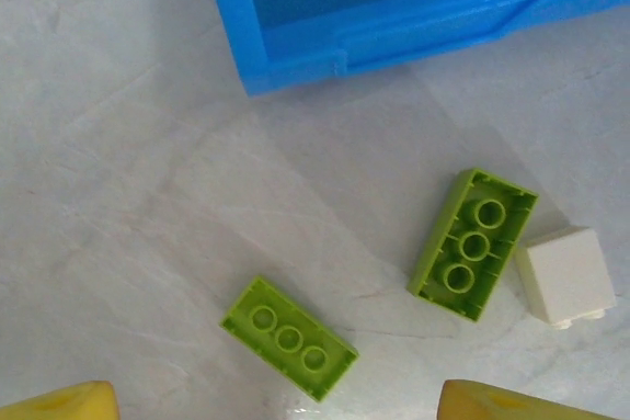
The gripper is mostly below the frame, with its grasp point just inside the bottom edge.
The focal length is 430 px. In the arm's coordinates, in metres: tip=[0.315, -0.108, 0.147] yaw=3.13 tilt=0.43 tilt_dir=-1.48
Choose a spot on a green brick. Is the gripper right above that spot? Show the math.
Green brick: at (289, 338)
Where the gripper would land: (286, 307)
Gap right in the picture ≈ 0.002 m
Gap up in the picture ≈ -0.016 m
Picture right, in the arm's axes = (cos(yaw), sin(yaw)) = (cos(3.13), sin(3.13)) = (-1.000, 0.012)
Picture up, in the arm's axes = (-sin(yaw), cos(yaw)) = (-0.012, -1.000)
Move = gap right * picture right + gap up * picture up = 0.002 * (-1.000, 0.012) + (-0.016) * (-0.012, -1.000) = (-0.002, 0.016) m
Goal = tip + move = (0.315, -0.108) + (-0.002, 0.016) = (0.313, -0.092) m
Distance to move = sqrt((-0.002)^2 + 0.016^2) = 0.016 m
Lined up (within 0.02 m)? 0.016 < 0.02, so yes
